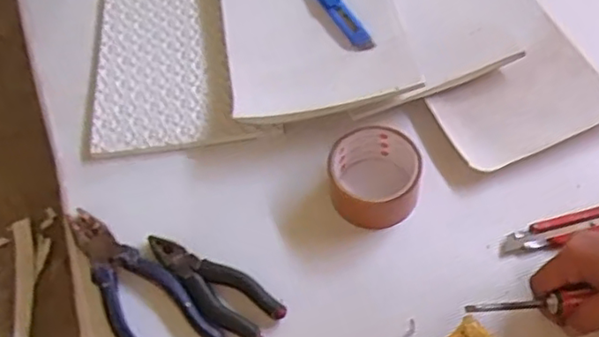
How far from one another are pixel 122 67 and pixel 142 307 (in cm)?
27.5

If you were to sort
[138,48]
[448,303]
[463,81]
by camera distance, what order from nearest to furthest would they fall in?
[448,303]
[463,81]
[138,48]

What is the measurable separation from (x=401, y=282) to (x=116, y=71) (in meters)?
0.38

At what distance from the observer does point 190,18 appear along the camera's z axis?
738 mm

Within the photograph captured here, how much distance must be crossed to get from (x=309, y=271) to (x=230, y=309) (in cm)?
7.6

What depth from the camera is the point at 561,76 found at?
637 millimetres

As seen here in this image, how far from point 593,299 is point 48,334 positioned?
514 mm

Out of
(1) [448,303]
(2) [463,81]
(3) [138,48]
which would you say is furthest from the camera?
(3) [138,48]

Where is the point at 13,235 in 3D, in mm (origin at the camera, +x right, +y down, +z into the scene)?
(-294, 71, 691)

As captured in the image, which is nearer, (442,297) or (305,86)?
(442,297)

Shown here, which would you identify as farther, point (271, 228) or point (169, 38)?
point (169, 38)

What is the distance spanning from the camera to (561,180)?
2.009 ft

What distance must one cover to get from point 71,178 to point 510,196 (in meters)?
0.43

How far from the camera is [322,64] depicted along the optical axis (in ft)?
2.15

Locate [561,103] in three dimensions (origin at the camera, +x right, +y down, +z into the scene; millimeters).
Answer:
(271, -67, 624)

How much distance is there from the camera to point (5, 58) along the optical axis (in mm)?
837

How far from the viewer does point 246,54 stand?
0.70 meters

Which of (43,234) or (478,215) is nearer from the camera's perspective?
(478,215)

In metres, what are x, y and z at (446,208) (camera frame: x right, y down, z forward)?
(0.145, 0.039, 0.603)

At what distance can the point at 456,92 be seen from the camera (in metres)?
0.65

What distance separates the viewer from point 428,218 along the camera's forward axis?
60.0 cm

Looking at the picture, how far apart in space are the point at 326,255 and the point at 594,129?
0.30m

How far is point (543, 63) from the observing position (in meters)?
0.64
